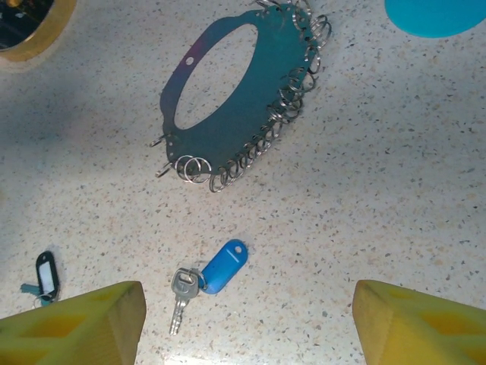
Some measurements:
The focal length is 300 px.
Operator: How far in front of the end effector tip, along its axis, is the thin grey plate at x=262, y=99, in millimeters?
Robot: 187
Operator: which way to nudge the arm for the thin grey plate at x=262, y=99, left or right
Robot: right
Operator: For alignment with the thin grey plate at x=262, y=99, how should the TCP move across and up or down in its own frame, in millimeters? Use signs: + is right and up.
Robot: 13, 26
